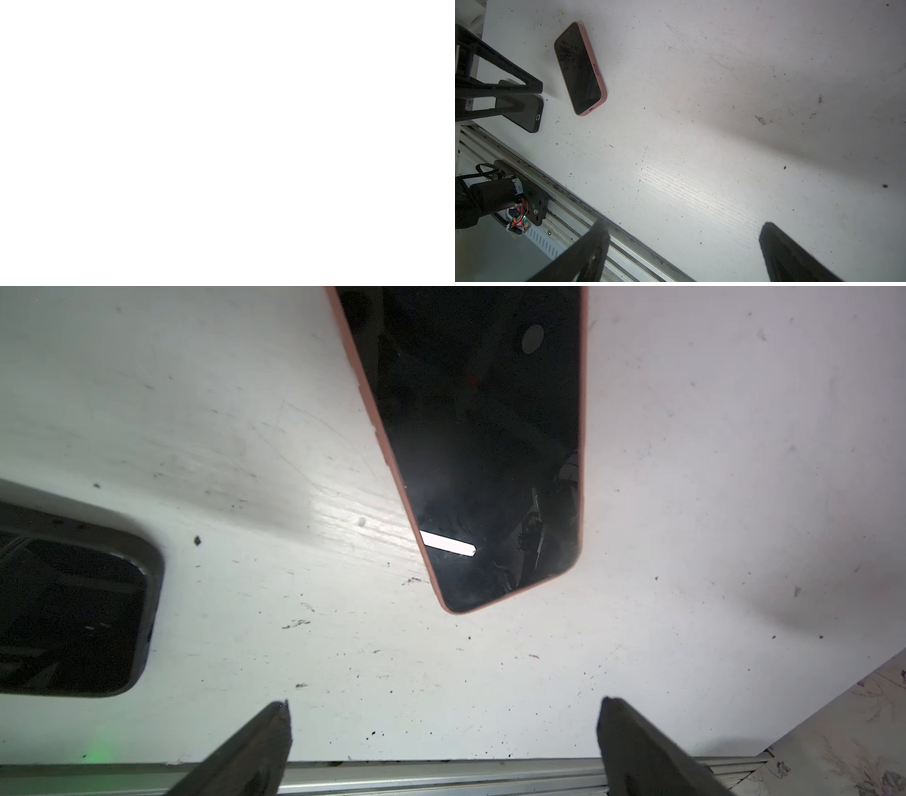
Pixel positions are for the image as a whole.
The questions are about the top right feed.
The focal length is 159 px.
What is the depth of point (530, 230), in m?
0.359
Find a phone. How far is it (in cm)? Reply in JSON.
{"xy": [578, 65], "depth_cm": 29.0}
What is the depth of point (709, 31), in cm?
21.6
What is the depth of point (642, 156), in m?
0.257
